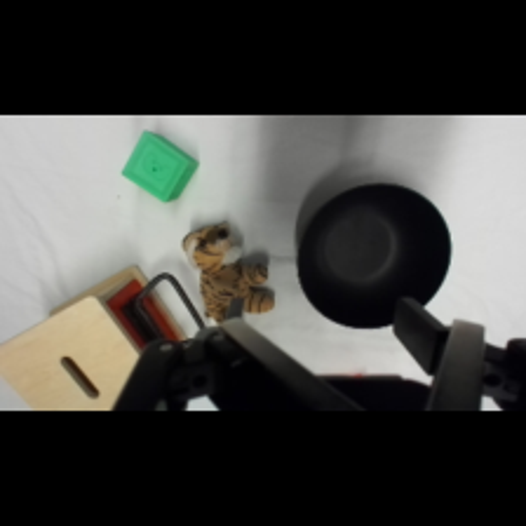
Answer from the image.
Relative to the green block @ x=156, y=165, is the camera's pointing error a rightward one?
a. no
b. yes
b
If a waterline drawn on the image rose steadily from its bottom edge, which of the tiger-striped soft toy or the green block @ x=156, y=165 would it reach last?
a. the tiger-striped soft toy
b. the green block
b
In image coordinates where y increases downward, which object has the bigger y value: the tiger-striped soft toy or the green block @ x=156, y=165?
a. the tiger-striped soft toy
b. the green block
a
